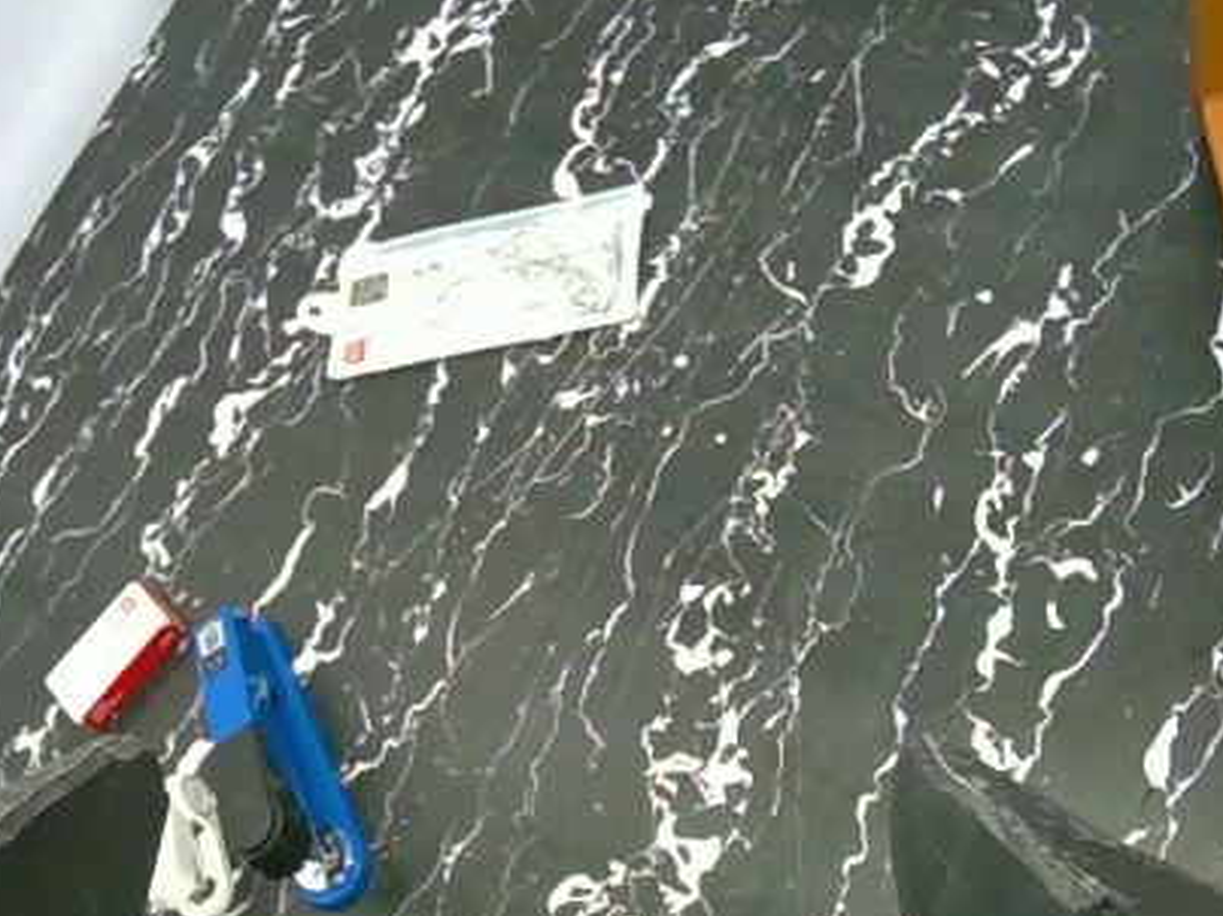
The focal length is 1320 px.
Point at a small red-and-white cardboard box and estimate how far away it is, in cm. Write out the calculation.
Location: (132, 635)
Opposite edges: (67, 713), (163, 604)
Span in pixels = √((163 − 67)² + (713 − 604)²) = 145 px
True span ≈ 7.3 cm
Depth = focal length × true span / span in pixels = 1320 × 7.3 / 145 = 66.5 cm
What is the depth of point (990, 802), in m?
0.117
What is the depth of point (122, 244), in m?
0.816
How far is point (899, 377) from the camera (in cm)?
55.8
